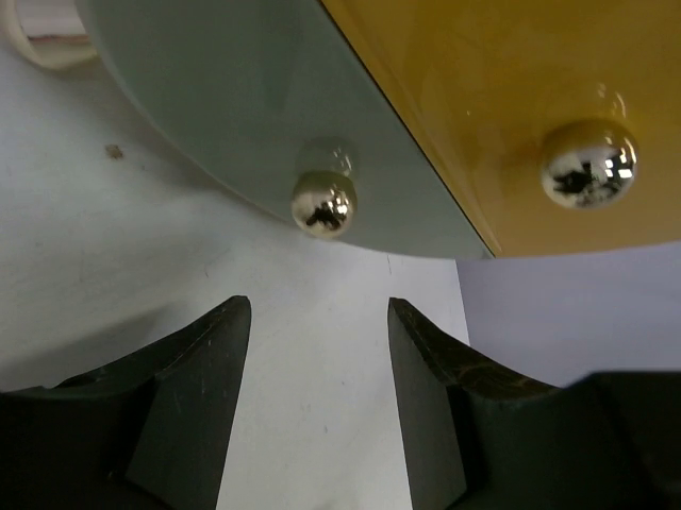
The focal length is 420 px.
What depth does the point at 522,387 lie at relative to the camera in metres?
0.070

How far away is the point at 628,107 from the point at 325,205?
8.2cm

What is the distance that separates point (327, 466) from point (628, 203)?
0.197 metres

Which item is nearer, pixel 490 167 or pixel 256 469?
pixel 490 167

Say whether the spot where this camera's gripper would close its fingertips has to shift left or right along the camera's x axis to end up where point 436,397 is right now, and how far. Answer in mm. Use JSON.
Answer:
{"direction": "right", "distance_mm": 25}

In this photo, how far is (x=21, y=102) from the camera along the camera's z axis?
0.388ft

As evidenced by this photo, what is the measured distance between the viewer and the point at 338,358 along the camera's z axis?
10.16 inches

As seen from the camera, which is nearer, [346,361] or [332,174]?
[332,174]

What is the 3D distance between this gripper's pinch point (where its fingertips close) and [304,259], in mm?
88

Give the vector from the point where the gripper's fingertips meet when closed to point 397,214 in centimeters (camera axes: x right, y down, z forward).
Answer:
(3.1, -3.4, 1.5)

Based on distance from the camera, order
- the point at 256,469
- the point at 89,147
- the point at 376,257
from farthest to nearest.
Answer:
the point at 376,257, the point at 256,469, the point at 89,147

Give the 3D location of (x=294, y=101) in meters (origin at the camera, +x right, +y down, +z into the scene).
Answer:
(-0.010, -0.040, 0.106)

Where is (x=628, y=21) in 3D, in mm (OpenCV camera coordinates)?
(54, -43, 75)

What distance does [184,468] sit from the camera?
8.6 cm

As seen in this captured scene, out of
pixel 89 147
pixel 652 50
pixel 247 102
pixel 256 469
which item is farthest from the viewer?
pixel 256 469

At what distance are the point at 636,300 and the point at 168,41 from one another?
57.4 cm

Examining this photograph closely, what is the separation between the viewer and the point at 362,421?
27.6 centimetres

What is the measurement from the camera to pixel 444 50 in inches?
3.35

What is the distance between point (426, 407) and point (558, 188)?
0.064 metres

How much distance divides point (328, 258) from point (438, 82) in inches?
6.66

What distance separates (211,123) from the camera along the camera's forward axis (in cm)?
12.0

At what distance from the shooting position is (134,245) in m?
0.145

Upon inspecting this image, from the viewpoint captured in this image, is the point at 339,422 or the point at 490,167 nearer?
the point at 490,167

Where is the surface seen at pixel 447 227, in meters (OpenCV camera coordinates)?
(0.048, -0.013, 0.174)

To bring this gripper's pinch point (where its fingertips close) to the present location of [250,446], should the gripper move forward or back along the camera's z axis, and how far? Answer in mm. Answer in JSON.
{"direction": "forward", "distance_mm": 37}

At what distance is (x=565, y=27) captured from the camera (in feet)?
0.253

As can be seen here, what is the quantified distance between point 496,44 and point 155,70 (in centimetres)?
7.9
